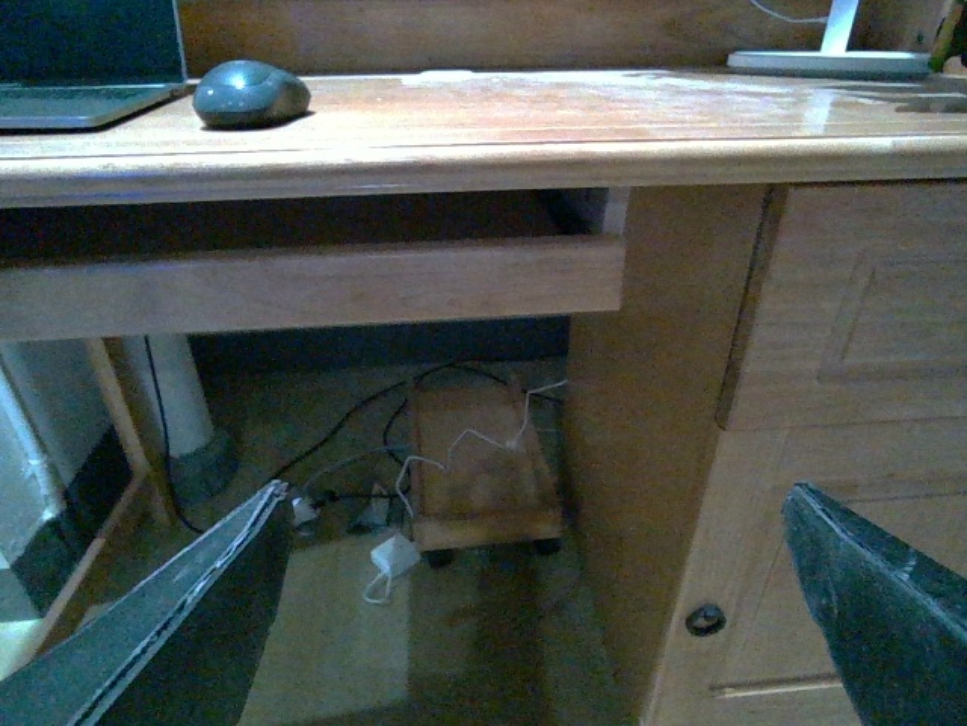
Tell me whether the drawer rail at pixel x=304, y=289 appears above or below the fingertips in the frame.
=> Above.
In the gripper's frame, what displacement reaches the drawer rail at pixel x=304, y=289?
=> 11.6 centimeters to the left; 6.8 centimeters down; 25.9 centimeters forward.
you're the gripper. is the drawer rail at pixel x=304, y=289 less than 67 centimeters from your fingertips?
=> Yes.
